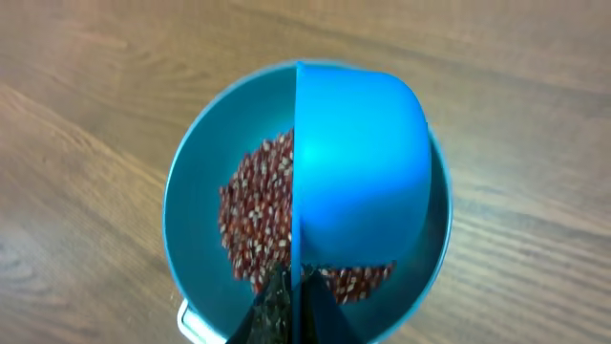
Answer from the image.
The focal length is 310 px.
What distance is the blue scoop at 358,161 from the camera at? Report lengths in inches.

3.8 in

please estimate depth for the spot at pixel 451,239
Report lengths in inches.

9.4 in

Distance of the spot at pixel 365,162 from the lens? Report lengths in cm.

9.6 cm

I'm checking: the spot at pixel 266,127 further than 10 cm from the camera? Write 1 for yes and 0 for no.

1

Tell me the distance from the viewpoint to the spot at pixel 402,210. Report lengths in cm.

10.0 cm

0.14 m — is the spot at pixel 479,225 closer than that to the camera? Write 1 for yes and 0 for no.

0

